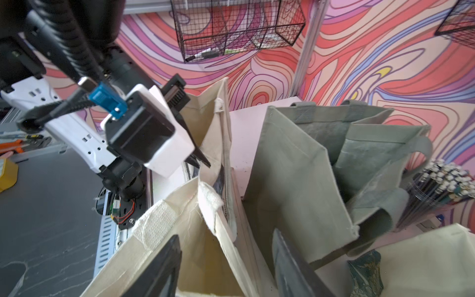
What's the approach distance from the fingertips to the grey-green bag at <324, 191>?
10.6 centimetres along the approach axis.
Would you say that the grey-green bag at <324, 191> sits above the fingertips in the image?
Yes.
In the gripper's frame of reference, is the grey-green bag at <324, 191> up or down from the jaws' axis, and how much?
It's 5.3 centimetres down in the gripper's frame.
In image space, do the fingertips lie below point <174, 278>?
No.
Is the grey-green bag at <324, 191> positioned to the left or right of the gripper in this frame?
Hmm, right.
